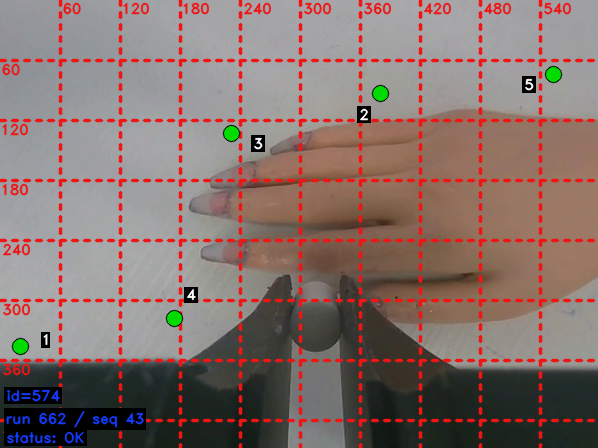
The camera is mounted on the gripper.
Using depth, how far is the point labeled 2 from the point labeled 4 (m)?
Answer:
0.137 metres.
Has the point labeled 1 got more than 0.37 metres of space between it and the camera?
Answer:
No.
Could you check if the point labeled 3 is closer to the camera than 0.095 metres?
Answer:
No.
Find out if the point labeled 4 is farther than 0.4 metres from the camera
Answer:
No.
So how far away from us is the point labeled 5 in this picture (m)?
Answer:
0.196 metres.
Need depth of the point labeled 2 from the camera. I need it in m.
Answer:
0.201 metres.
